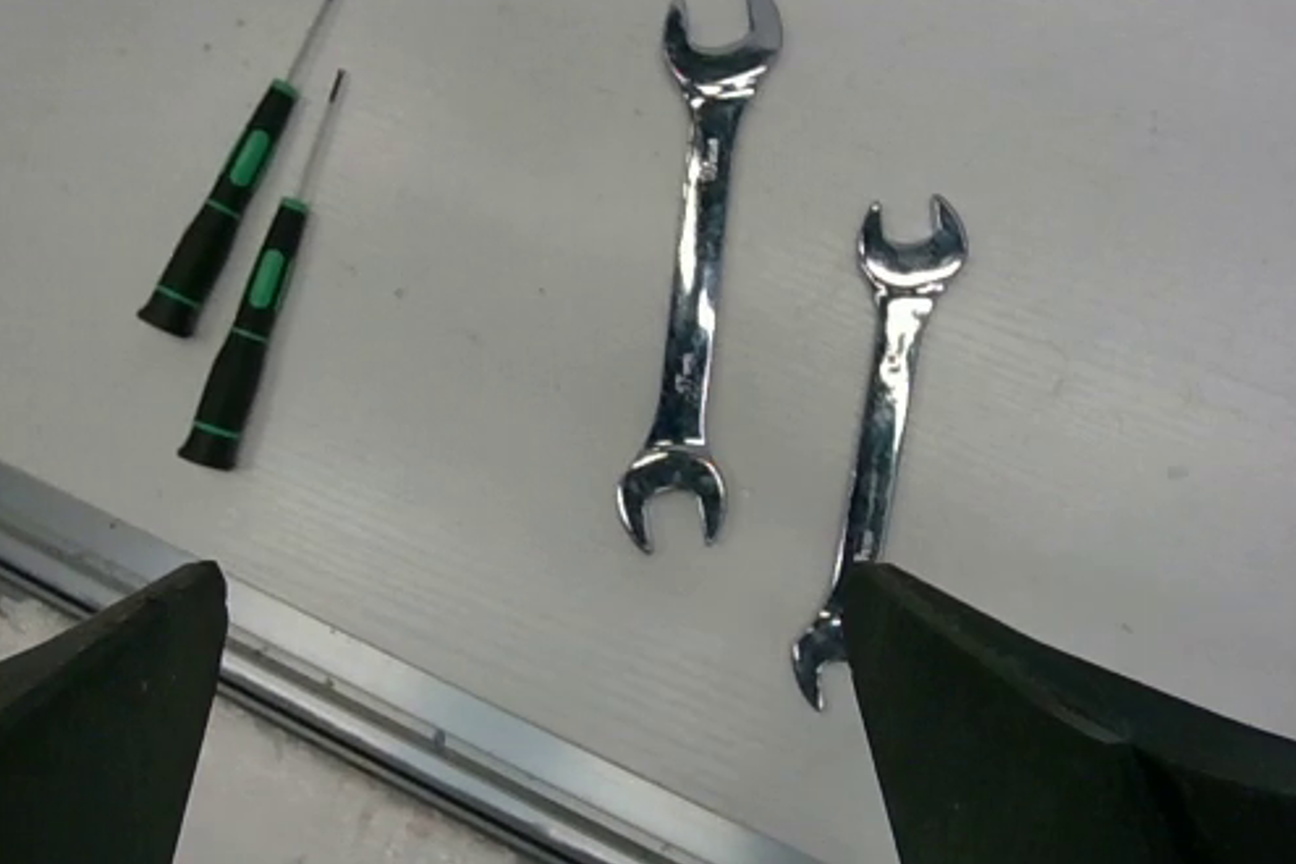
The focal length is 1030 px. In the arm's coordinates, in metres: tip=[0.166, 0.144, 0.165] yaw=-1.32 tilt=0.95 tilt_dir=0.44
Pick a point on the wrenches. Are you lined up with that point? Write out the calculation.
Wrenches: pixel (692, 297)
Spot straight below the gripper: (679, 552)
Gap right in the image ≈ 0.006 m
Gap up in the image ≈ 0.081 m
Image right, in the arm's axes = (cos(yaw), sin(yaw)) = (cos(-1.32), sin(-1.32)) = (0.248, -0.969)
Image up, in the arm's axes = (-sin(yaw), cos(yaw)) = (0.969, 0.248)
Move = gap right · image right + gap up · image up = 0.006 · (0.248, -0.969) + 0.081 · (0.969, 0.248) = (0.080, 0.014) m
New position = tip + move = (0.166, 0.144) + (0.080, 0.014) = (0.246, 0.158) m
Distance to move = √(0.080² + 0.014²) = 0.081 m
Lined up (within 0.02 m)? 0.081 ≥ 0.02, so no
